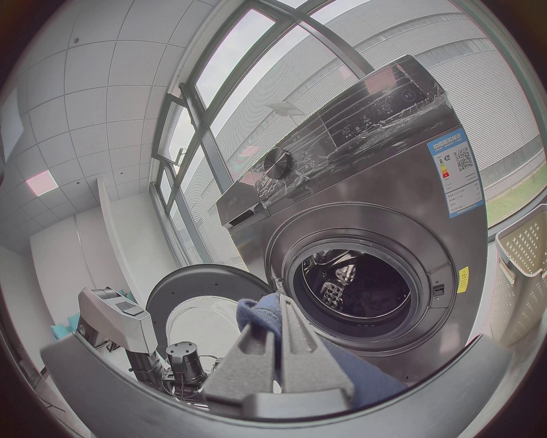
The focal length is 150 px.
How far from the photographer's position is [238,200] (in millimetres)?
384

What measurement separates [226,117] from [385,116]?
1.650 meters

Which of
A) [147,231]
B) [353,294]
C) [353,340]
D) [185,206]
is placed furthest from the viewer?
[147,231]

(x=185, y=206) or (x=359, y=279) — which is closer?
(x=359, y=279)

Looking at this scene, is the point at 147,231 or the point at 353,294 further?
the point at 147,231

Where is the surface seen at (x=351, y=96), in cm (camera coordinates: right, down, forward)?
(11.3, -17.9, 16.3)

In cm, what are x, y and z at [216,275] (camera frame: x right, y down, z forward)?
(-15.3, 15.0, 35.9)

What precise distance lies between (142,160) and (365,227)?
372.5cm

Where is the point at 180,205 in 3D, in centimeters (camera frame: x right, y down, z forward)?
(-177.9, -24.4, 251.0)

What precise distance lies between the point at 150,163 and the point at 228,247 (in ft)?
8.738

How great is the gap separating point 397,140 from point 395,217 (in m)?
0.111

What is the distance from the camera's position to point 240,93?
1.146 metres

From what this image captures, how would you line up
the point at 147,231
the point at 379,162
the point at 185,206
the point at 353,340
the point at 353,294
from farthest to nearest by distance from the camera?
the point at 147,231 → the point at 185,206 → the point at 353,294 → the point at 353,340 → the point at 379,162

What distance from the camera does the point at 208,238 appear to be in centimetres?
231.8

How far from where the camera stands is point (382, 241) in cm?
21.4

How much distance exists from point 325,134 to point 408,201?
6.26 inches

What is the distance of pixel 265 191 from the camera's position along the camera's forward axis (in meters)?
0.312

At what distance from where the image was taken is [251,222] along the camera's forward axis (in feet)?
1.254

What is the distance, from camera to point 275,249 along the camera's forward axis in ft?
1.220

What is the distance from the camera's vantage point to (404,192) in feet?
0.540

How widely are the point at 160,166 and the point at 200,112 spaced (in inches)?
84.53

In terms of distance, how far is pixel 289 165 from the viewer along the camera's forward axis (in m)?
0.256

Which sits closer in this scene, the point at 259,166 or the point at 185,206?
the point at 259,166
